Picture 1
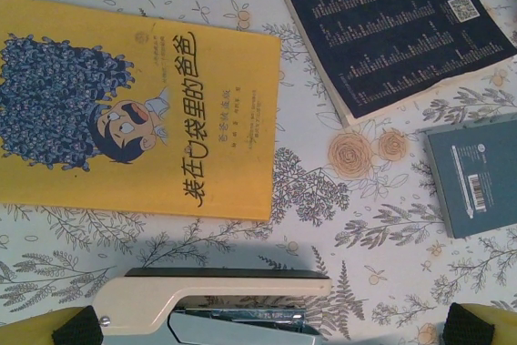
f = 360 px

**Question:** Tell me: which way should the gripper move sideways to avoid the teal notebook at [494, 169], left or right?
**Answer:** left

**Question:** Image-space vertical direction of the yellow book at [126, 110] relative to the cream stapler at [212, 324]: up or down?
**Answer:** up

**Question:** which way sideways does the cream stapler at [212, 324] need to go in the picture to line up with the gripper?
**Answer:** right

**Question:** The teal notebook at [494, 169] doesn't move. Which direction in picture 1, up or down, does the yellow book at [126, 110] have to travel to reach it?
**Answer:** down

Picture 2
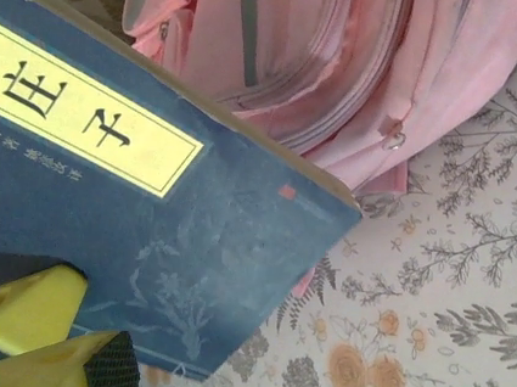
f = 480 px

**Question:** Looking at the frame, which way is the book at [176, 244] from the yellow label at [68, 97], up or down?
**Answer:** down

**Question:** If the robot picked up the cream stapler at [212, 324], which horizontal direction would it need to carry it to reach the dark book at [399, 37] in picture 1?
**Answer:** right

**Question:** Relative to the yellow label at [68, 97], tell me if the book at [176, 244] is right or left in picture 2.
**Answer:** right

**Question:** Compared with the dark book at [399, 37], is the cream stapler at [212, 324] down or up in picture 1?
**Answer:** down

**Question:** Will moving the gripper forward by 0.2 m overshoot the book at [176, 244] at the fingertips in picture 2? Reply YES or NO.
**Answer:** YES

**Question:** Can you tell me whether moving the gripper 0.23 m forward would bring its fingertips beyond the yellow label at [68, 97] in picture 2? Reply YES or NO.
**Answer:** YES

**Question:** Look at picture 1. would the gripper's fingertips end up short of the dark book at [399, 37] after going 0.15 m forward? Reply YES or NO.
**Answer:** YES

